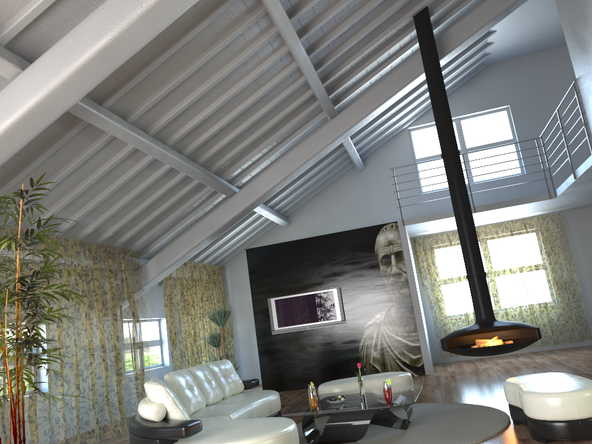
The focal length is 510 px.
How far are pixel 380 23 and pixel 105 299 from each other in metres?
8.21

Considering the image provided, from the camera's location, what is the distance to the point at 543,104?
1021cm

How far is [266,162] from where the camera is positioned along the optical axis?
846 cm

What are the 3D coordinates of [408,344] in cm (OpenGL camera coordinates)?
(188, -204, -855)

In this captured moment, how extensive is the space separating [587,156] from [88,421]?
10.8 metres

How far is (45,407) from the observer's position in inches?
352

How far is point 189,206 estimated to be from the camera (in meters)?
8.01

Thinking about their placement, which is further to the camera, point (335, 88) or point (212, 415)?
point (335, 88)

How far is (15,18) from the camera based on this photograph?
12.5 feet

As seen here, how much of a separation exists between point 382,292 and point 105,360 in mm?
8317

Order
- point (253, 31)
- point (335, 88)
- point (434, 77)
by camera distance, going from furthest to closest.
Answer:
point (335, 88)
point (434, 77)
point (253, 31)

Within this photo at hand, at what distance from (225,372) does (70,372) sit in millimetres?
5296

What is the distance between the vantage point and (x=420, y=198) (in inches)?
415

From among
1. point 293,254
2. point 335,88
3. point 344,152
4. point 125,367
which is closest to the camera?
point 335,88

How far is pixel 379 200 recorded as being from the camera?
424 inches

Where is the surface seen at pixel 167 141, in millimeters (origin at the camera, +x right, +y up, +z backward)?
(-1566, 979, -6269)

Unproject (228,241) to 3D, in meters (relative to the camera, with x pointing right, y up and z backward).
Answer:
(-1.38, -0.41, -10.47)

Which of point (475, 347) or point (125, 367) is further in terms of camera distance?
point (125, 367)

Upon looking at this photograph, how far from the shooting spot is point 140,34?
3.88 metres

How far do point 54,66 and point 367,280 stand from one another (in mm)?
6298

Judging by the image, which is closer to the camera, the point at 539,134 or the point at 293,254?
the point at 293,254

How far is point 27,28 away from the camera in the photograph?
396cm

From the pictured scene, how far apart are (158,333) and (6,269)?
6421 mm
